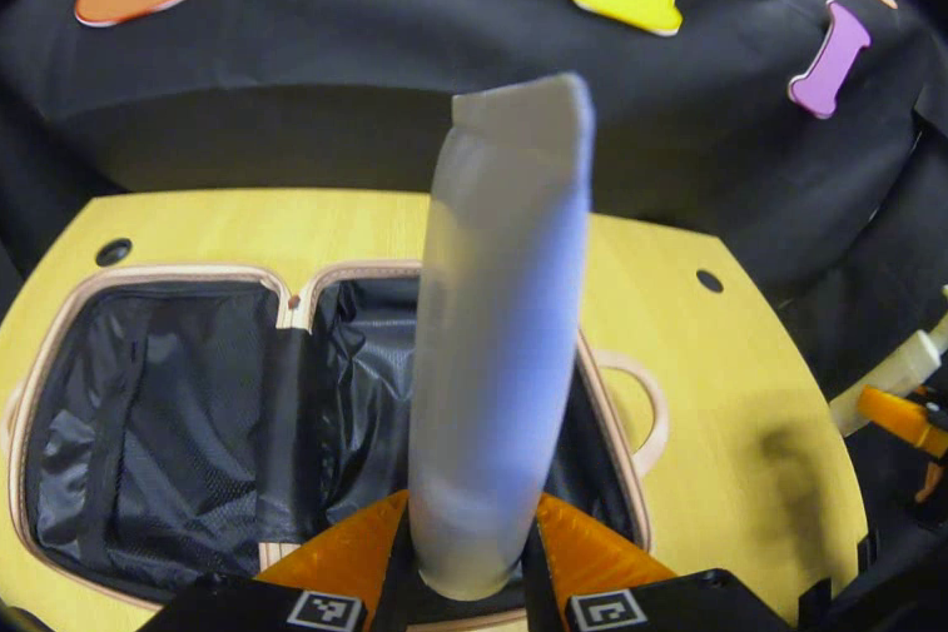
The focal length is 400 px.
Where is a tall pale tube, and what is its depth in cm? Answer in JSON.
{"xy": [497, 332], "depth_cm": 7.3}
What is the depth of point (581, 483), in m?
0.245
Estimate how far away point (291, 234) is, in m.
0.407
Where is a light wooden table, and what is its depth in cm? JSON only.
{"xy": [753, 368], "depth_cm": 42.8}
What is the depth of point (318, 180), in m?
0.446
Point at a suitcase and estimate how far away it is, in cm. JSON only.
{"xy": [178, 418], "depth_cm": 19.8}
